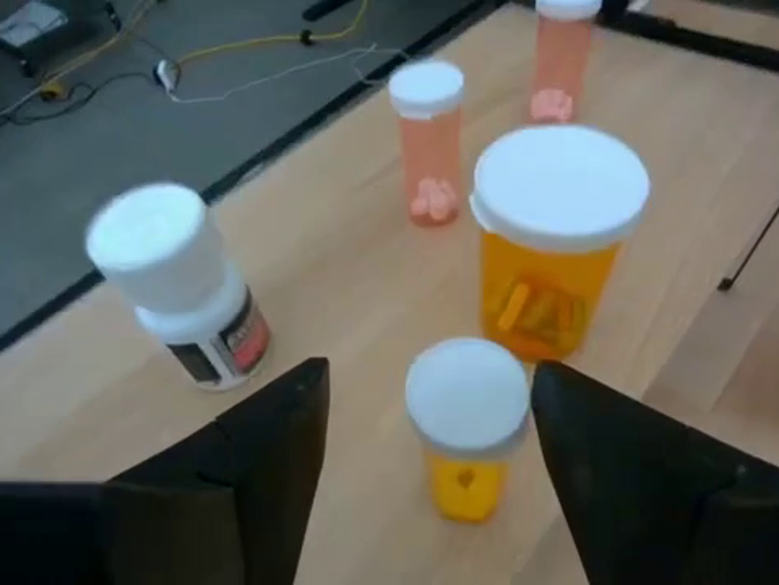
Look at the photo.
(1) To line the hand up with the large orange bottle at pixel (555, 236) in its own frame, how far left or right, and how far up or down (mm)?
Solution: Right by 32 mm and up by 25 mm.
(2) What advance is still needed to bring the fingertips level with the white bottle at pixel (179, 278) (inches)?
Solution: 1.6 in.
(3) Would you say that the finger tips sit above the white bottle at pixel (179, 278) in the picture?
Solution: No.
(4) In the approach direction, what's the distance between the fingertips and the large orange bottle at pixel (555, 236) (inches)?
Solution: 1.2 in.
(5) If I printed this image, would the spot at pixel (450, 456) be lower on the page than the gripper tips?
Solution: Yes.
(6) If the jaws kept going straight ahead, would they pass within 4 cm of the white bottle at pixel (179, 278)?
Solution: No.
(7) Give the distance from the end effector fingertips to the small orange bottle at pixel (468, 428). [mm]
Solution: 11 mm.
